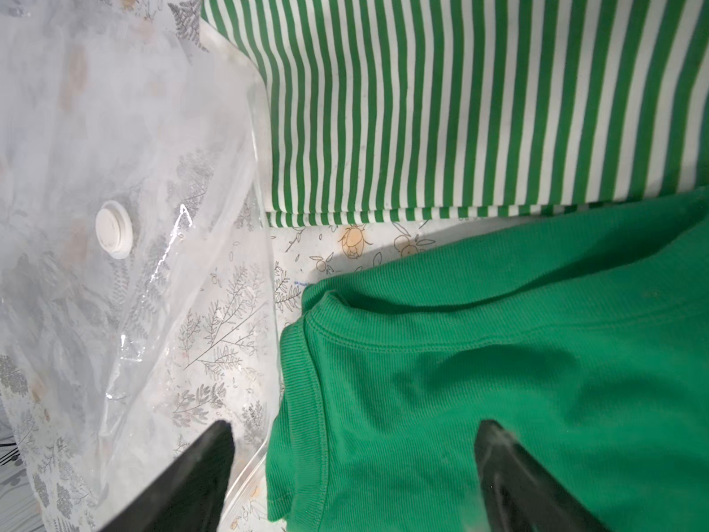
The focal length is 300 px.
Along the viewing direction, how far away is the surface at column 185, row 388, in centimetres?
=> 30.6 centimetres
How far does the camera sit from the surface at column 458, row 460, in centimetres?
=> 18.1 centimetres
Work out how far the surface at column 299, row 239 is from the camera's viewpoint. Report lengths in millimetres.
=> 220 millimetres
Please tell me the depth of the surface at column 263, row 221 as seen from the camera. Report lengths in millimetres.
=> 232 millimetres
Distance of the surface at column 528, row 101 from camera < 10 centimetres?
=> No
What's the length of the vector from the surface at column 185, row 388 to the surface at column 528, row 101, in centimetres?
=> 35.6 centimetres
